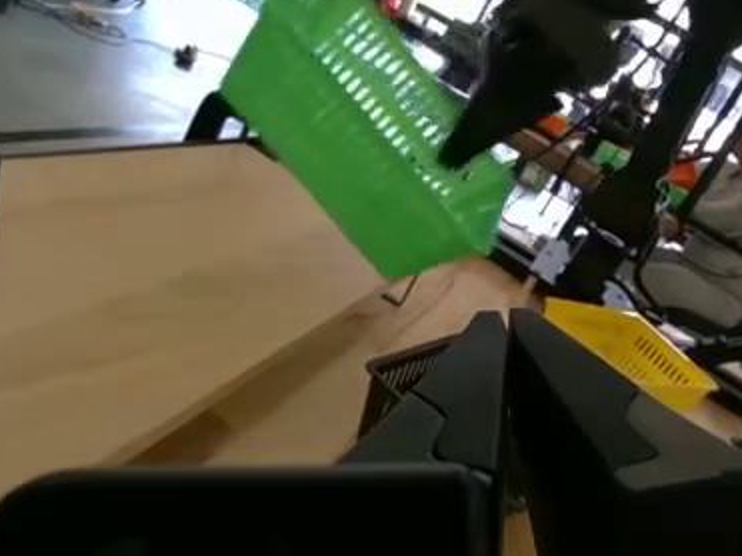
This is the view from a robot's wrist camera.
Carrying the yellow basket seen at (619, 337) to the green basket seen at (329, 87) means a horizontal move to the left in the frame.
the depth move for the green basket seen at (329, 87) to reach the yellow basket seen at (619, 337), relative to the camera, is farther
The answer for where the yellow basket seen at (619, 337) is vertically in the image relative to the green basket seen at (329, 87) is down.
